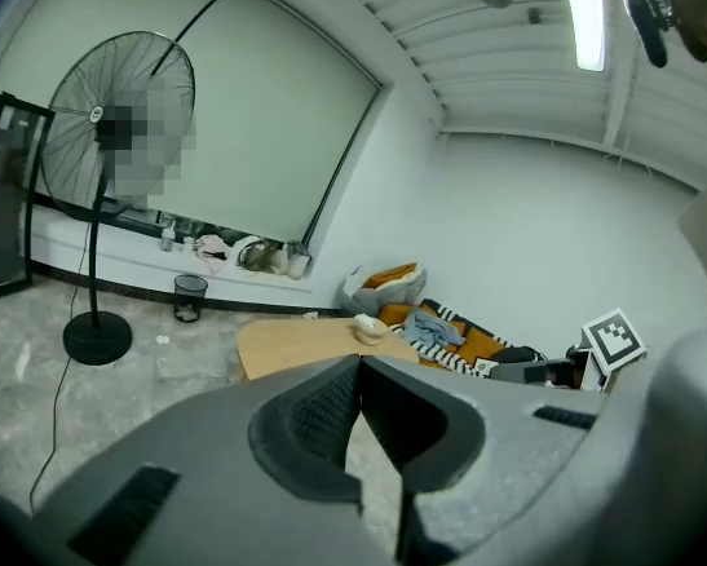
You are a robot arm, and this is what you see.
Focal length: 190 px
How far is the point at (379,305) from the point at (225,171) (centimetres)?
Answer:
The distance is about 161.4 centimetres.
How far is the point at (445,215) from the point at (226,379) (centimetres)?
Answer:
The distance is about 236.0 centimetres.
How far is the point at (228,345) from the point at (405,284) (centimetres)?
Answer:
The distance is about 138.6 centimetres.
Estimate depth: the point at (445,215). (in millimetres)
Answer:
Depth: 1947 millimetres.
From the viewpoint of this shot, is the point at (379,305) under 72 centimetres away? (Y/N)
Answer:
N
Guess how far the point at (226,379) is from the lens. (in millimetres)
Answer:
Estimated at 912 millimetres.
